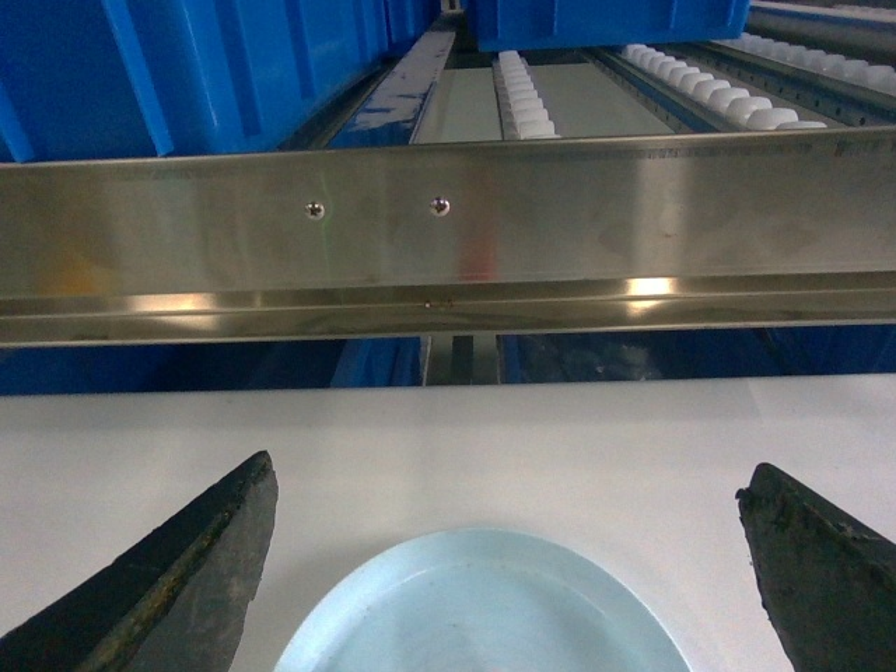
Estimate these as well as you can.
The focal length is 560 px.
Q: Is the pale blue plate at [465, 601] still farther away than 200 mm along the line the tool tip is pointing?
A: no
